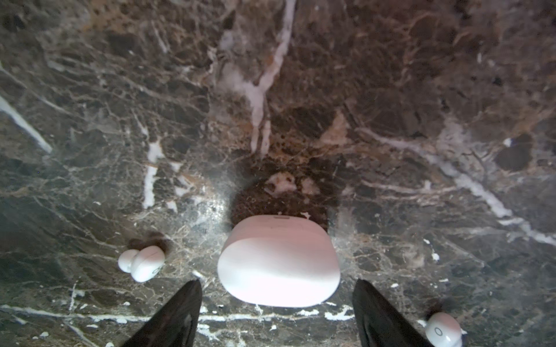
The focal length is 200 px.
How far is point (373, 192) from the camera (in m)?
0.102
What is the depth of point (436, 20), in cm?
7.6
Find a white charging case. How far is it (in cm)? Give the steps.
Location: (279, 266)
Edges: (220, 255), (339, 266)
Apparent span = √((339 − 220)² + (266 − 255)²) = 120 px
Physical span ≈ 5.6 cm
Depth = focal length × physical span / apparent span = 200 × 5.6 / 120 = 9.3 cm
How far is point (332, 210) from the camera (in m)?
0.107
